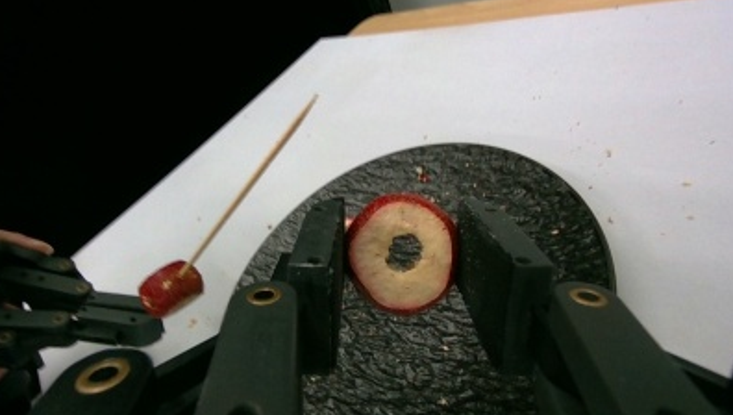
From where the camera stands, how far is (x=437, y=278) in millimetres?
102

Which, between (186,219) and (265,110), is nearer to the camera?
(186,219)

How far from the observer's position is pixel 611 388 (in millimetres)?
49

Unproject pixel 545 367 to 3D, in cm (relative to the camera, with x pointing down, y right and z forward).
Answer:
(2.8, 3.1, 6.9)

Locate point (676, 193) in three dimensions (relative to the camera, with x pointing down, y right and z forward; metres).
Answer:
(-0.007, 0.150, 0.193)

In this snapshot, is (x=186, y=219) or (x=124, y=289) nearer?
(x=124, y=289)

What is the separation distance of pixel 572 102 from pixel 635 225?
111mm

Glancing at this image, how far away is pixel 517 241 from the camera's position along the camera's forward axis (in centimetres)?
8.0

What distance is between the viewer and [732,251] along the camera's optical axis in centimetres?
16.6

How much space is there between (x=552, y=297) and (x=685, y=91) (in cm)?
23.9

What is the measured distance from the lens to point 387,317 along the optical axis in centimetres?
21.0

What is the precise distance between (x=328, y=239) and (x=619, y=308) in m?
0.053

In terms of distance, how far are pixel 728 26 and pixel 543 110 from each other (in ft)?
0.386

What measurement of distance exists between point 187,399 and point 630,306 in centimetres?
17.6

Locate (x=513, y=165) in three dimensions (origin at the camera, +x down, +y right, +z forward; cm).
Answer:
(-2.3, 8.2, 22.5)

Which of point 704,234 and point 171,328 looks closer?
point 704,234

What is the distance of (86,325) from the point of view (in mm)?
213

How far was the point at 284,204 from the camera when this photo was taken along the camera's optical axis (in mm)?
346

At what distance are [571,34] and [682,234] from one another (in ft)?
0.701

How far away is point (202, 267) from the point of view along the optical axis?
336 mm

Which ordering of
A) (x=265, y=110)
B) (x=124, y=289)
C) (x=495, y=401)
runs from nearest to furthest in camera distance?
(x=495, y=401) → (x=124, y=289) → (x=265, y=110)

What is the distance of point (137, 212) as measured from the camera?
0.482 m

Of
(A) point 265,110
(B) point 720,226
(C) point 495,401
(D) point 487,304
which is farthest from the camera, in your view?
(A) point 265,110
